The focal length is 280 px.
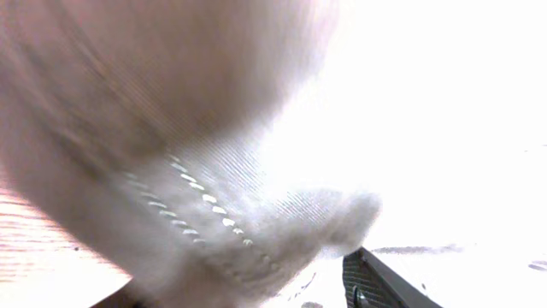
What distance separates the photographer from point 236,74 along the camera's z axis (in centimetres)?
10.2

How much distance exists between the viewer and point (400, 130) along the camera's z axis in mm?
131

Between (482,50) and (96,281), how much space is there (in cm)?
19.8

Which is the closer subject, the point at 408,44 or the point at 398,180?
the point at 408,44

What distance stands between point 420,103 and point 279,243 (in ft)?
0.315

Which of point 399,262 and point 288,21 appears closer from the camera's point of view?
point 288,21

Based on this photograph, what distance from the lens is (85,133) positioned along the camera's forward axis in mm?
97

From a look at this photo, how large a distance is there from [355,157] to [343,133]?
1.6 cm

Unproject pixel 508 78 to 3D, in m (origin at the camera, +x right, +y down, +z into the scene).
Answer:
(0.111, -0.036, 0.130)

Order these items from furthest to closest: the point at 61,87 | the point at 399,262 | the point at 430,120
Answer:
the point at 399,262 → the point at 430,120 → the point at 61,87

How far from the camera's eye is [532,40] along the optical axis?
122 millimetres

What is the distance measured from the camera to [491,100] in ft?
0.441

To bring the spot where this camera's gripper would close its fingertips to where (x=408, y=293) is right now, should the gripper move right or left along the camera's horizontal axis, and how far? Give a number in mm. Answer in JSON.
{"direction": "right", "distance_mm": 30}

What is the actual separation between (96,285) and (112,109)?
83 millimetres

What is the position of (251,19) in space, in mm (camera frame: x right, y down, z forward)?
(-8, -46, 94)

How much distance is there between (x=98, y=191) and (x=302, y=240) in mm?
98

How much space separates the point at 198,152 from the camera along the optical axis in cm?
11.2

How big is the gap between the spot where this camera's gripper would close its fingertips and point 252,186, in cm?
3.6

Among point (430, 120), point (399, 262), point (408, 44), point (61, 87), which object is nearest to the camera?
point (61, 87)

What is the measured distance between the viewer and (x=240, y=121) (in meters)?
0.111

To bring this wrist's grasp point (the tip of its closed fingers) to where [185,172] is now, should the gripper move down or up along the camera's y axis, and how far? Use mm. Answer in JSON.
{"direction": "up", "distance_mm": 26}

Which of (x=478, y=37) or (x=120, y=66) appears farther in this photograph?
(x=478, y=37)

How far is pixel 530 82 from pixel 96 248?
21.4 cm

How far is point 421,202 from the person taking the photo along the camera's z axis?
0.524 ft

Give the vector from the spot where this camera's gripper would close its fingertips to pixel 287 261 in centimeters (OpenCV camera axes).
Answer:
(0.8, 2.5, 5.8)

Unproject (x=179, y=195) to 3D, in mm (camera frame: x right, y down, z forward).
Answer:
(-40, 17, 116)

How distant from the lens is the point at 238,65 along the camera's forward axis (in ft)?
0.331
